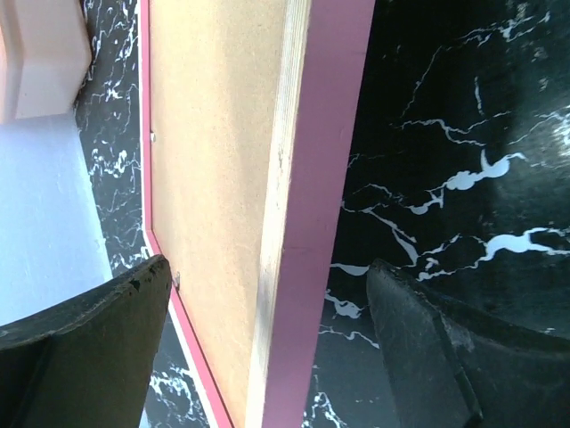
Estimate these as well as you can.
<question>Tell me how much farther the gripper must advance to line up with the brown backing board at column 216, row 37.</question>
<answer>4.7in.</answer>
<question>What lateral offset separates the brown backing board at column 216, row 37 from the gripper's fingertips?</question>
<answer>Left 1.1in.</answer>
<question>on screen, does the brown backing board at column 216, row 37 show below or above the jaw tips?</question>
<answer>Above.</answer>
